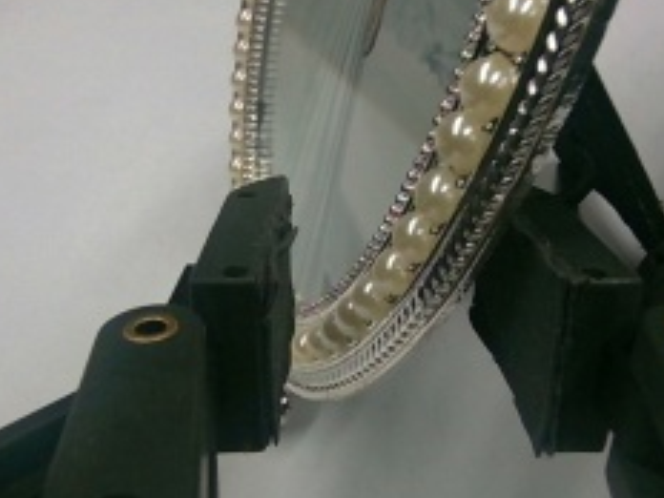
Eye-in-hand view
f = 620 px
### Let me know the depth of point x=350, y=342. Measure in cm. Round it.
10

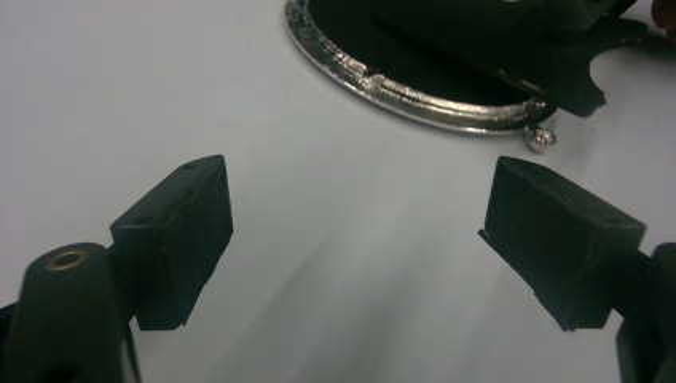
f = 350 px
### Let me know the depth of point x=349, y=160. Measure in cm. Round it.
16

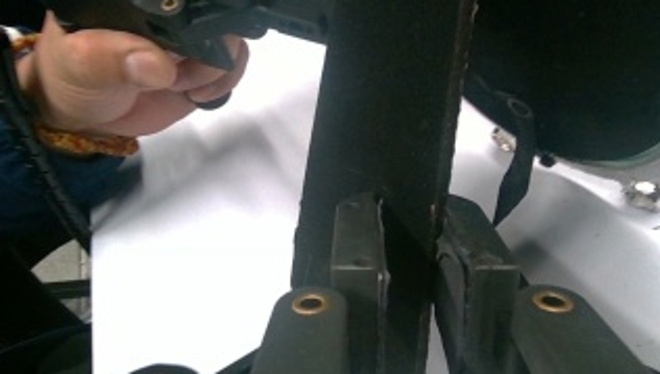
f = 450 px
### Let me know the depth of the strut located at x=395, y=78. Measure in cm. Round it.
9

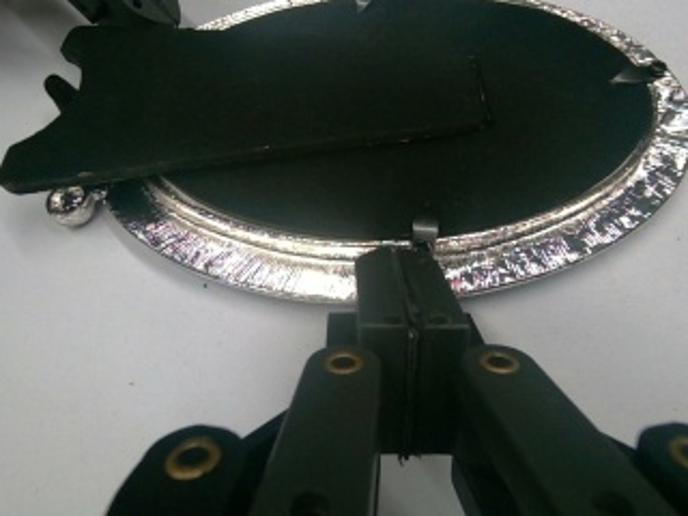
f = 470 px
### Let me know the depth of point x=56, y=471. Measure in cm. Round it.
10

